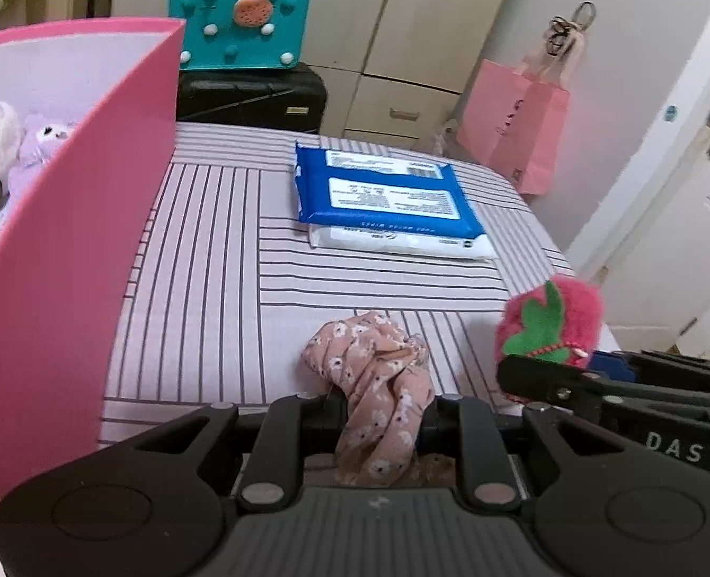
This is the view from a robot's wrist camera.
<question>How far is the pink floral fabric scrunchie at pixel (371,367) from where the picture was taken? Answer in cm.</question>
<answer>12 cm or so.</answer>
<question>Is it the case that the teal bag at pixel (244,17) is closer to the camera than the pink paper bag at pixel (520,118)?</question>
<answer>yes</answer>
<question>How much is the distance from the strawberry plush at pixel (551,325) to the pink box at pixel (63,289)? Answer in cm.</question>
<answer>20 cm or so.</answer>
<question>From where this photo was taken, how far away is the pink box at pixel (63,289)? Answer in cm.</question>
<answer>Maybe 11 cm.</answer>
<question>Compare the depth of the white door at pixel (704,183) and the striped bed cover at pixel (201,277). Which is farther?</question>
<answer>The white door, I'd say.</answer>
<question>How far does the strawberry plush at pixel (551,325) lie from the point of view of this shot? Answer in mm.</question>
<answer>Maybe 170 mm.</answer>
